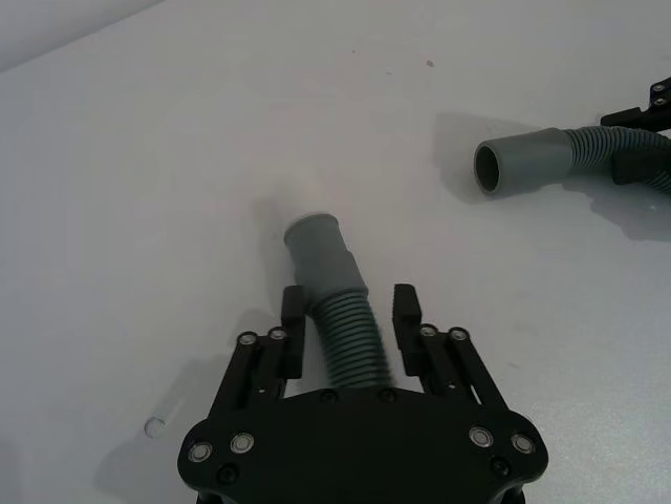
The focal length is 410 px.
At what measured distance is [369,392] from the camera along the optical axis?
10.3 centimetres

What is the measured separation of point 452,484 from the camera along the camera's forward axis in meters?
0.082

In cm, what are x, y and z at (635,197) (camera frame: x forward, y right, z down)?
(21.1, 15.6, -2.9)

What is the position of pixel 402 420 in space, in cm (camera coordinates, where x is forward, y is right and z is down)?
(9.6, 1.6, 3.9)

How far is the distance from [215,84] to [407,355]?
150 mm

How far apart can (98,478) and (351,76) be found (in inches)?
7.86

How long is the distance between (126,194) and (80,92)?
0.061 m

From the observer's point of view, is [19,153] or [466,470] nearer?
[466,470]

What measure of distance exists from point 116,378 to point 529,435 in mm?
114

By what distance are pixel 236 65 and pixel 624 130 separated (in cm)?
18.6

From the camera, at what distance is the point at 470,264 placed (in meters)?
0.170

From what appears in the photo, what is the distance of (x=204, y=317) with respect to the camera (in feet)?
0.451

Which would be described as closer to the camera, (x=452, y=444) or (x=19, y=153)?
(x=452, y=444)

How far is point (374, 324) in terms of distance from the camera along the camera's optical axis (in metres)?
0.145

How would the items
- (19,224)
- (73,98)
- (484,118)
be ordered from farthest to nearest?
(484,118) > (73,98) > (19,224)

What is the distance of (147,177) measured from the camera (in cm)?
16.0

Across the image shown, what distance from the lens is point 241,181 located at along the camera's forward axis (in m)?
0.168

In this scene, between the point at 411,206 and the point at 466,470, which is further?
the point at 411,206

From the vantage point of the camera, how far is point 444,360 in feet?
0.420

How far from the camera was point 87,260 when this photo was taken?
0.454 ft

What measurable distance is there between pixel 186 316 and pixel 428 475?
3.52 inches

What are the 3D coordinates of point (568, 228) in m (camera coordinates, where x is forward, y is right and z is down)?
(0.192, 0.110, -0.012)

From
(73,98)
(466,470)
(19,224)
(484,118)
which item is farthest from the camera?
(484,118)
